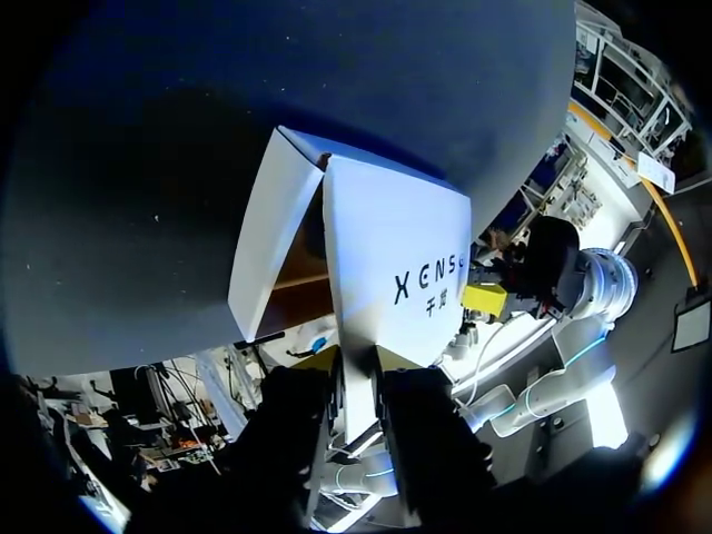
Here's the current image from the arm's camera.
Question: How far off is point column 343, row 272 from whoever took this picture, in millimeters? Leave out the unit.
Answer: 91

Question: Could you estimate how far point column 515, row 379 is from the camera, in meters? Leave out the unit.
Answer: 3.586

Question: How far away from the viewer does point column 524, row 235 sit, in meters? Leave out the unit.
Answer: 3.477

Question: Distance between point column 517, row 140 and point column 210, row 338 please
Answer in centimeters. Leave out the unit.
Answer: 50.4

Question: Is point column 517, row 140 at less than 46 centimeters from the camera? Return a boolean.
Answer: True

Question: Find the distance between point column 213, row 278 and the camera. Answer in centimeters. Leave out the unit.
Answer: 14.3

